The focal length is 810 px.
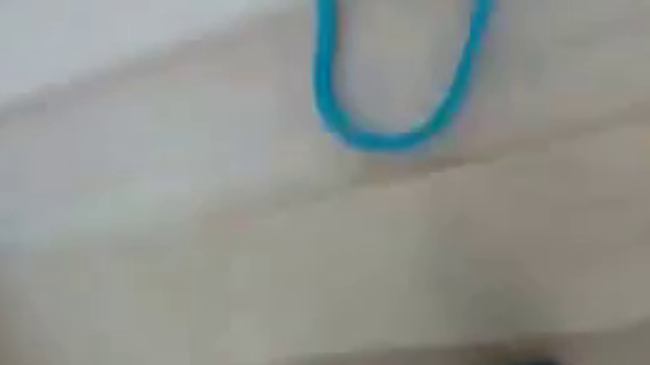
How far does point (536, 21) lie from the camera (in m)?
0.125

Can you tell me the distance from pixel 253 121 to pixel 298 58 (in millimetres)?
13

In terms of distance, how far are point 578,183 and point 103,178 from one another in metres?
0.081

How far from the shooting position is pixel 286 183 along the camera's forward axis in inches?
5.48

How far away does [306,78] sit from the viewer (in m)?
0.136

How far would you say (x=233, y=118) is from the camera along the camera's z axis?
0.459ft

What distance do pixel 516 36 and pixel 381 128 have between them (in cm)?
2.6

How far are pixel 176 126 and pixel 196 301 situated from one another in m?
0.031

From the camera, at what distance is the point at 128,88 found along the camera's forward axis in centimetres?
14.3

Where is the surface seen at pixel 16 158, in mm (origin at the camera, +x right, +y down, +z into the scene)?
(-53, -4, 151)

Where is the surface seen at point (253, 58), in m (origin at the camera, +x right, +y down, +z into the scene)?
(-0.011, -0.020, 0.137)

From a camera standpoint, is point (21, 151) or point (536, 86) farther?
point (21, 151)

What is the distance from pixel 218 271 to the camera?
0.474ft

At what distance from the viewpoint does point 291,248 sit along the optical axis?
141 millimetres

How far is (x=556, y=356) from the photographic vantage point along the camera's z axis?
5.21 inches

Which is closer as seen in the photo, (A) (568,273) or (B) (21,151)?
(A) (568,273)

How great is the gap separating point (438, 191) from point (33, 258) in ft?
0.244

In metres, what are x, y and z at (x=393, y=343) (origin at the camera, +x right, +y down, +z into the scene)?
(0.012, 0.028, 0.139)

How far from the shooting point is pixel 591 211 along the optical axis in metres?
0.127
